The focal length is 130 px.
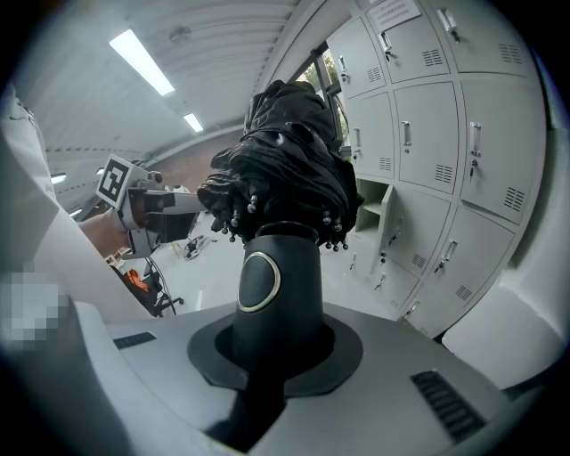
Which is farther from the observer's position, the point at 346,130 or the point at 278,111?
the point at 346,130

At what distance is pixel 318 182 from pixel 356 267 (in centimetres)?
127.0

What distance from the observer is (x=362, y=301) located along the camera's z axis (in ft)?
3.265

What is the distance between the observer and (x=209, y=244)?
2603 mm

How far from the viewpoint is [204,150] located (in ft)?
12.522

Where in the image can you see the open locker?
[379,215]

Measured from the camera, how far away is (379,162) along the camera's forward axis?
59.7 centimetres

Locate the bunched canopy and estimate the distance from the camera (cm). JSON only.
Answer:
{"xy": [286, 169], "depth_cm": 7.8}

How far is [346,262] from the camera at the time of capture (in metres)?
1.415

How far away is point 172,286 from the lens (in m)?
1.673

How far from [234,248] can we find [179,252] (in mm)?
1456

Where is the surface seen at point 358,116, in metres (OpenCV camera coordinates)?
(0.423, -0.635, 0.570)

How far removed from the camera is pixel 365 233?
97.7 cm

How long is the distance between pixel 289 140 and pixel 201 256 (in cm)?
273.5

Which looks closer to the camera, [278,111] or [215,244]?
[278,111]

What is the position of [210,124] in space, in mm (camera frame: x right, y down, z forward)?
(-2247, -3199, 3211)

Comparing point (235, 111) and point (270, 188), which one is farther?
point (235, 111)

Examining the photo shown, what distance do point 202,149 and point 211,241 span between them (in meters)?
3.396

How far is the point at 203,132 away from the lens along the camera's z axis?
351.4 centimetres
